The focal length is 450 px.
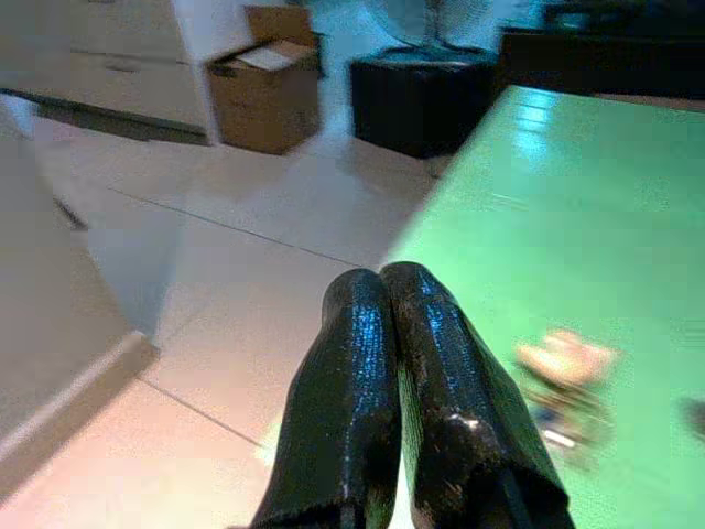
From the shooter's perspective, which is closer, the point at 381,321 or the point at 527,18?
the point at 381,321

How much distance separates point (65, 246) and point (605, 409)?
2.954 feet

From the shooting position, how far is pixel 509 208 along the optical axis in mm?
407

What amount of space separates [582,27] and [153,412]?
117.8cm

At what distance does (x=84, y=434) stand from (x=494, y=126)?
0.953 metres

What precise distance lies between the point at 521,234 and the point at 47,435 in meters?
0.954

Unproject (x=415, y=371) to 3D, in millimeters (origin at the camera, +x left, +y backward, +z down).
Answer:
(-9, -67, 16)

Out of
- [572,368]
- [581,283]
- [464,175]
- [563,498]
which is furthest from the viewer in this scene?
[464,175]

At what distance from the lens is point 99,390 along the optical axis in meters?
0.930

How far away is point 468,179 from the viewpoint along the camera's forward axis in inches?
17.69

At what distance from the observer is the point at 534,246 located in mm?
364

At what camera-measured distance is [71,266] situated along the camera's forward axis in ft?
2.763

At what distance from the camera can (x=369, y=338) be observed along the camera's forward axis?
0.070 meters

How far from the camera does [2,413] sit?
31.77 inches

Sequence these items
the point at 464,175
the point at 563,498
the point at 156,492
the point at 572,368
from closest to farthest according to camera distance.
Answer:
the point at 563,498 → the point at 572,368 → the point at 464,175 → the point at 156,492

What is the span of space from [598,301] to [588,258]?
4.9cm

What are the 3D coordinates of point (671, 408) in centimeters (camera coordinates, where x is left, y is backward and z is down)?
(-17.8, -24.9, 8.1)

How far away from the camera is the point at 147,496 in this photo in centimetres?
79.9

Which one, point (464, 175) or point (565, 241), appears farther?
point (464, 175)

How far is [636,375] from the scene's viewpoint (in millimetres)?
266

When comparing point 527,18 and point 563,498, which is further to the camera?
point 527,18

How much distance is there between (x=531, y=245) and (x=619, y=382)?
134 millimetres

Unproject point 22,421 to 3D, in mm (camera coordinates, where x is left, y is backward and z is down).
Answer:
(623, -836, 298)
